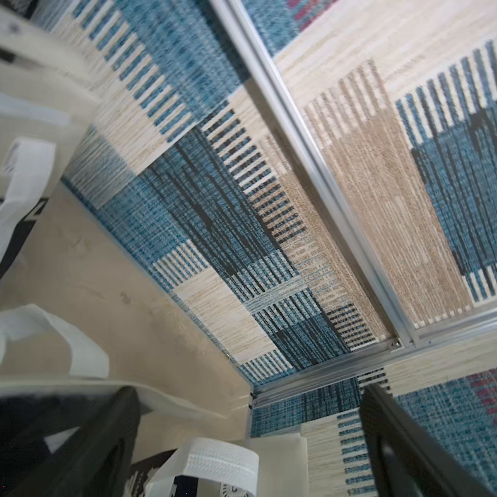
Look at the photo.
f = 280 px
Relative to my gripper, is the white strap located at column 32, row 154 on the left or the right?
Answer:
left
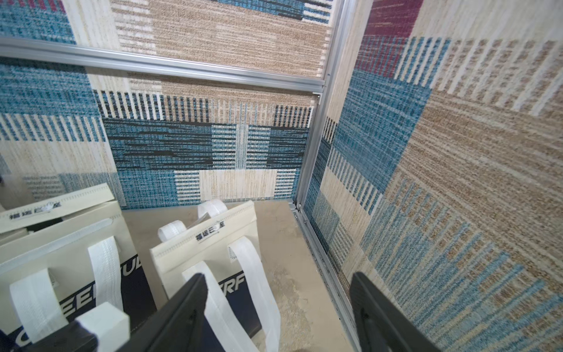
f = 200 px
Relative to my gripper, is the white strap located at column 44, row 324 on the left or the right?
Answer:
left
